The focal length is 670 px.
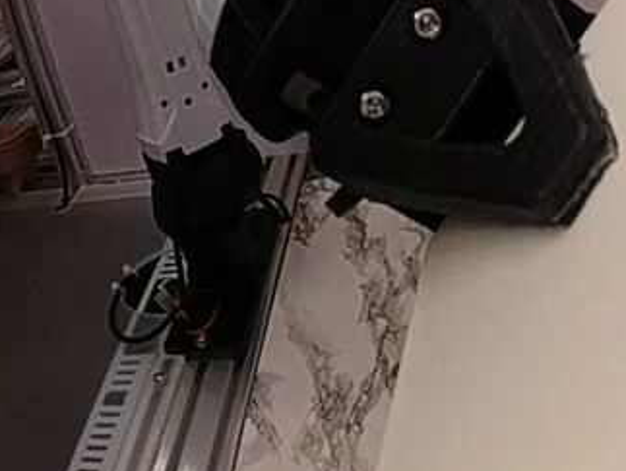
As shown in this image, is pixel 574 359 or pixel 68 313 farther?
pixel 68 313

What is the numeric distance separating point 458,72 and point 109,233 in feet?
2.05

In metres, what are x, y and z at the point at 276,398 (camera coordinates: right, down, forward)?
(-0.028, 0.118, 0.478)

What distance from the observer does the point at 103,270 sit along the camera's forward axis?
25.62 inches

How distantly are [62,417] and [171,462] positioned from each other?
113 millimetres

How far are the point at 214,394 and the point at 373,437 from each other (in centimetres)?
13.0

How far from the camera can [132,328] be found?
0.57m

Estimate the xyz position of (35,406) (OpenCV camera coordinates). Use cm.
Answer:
(-23.0, 14.3, 51.1)

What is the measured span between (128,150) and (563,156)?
75.4 centimetres

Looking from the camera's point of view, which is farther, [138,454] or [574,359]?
[138,454]

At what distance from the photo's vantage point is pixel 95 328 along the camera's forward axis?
0.58 metres

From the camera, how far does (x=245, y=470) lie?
42.9cm

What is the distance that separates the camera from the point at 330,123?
0.15 meters

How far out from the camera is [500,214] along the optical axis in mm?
101

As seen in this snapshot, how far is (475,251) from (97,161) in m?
0.76

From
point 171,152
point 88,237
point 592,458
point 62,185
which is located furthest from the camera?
point 62,185

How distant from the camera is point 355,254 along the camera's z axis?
0.60m

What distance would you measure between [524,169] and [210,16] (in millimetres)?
244

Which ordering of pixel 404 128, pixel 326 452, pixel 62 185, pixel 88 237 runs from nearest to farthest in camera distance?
pixel 404 128
pixel 326 452
pixel 88 237
pixel 62 185

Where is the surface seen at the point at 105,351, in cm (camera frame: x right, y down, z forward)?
(-17.9, 10.1, 55.3)

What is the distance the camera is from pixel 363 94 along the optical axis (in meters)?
0.14

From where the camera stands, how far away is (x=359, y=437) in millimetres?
435

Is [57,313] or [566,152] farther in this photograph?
[57,313]
